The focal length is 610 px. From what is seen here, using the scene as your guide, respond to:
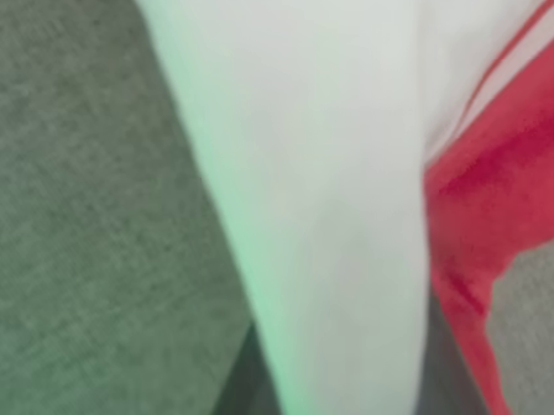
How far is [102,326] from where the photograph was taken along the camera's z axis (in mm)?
104

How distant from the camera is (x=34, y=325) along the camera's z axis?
10.1 centimetres

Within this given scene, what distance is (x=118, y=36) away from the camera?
0.095 m

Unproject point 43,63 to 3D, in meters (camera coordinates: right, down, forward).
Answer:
(-0.035, -0.022, 0.094)

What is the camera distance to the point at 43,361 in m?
0.103

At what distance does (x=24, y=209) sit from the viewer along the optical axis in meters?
0.097

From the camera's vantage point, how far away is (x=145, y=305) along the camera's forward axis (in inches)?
4.13

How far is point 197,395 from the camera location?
4.37 inches

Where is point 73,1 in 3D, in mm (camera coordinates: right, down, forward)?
(-31, -32, 93)

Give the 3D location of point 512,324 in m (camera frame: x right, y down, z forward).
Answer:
(0.052, 0.026, 0.132)

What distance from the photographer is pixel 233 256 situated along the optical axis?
0.347 ft

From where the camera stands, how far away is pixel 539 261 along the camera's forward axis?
13.2 centimetres

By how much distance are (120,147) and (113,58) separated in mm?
14
